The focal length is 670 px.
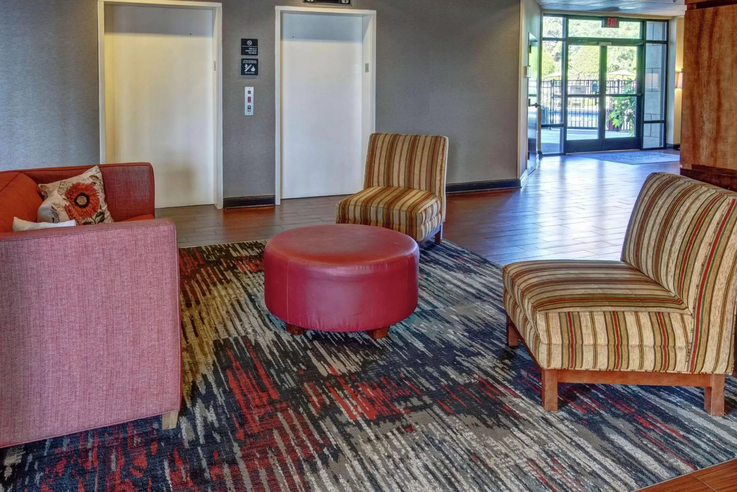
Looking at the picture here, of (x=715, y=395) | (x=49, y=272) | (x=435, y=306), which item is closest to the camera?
(x=49, y=272)

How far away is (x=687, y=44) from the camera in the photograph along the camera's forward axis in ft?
10.7

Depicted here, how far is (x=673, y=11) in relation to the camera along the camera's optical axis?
42.0ft

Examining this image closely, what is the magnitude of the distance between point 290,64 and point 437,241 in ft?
10.6

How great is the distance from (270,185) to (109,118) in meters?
1.87

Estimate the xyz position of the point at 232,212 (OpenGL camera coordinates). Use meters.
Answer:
(-1.50, 0.37, -7.41)

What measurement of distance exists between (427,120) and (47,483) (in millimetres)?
6816

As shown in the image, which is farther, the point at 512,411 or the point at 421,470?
the point at 512,411

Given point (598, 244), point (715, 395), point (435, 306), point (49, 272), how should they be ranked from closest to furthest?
point (49, 272)
point (715, 395)
point (435, 306)
point (598, 244)

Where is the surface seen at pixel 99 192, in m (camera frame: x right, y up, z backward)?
(-1.72, 0.34, -4.29)

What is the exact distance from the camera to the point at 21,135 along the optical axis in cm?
655

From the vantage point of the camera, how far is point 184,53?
7347mm

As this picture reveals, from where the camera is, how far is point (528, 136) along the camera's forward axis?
33.2 feet

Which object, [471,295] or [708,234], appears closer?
[708,234]

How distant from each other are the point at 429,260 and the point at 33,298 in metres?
3.48

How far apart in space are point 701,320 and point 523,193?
6170mm

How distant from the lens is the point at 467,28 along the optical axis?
27.6ft

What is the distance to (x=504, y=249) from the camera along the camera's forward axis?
5684 mm

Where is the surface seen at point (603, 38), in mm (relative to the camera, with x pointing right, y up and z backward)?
(4665, 4109, -13328)

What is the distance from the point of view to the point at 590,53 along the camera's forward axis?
43.6 ft

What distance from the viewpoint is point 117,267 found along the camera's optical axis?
2412 millimetres

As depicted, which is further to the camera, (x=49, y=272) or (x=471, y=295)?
(x=471, y=295)

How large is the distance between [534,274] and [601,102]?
1158cm
